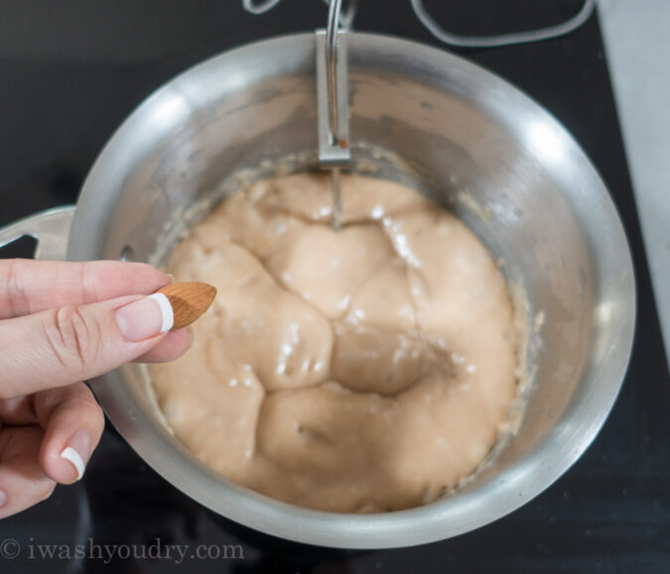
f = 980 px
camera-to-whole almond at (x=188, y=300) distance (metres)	0.267
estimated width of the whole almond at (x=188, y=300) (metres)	0.013
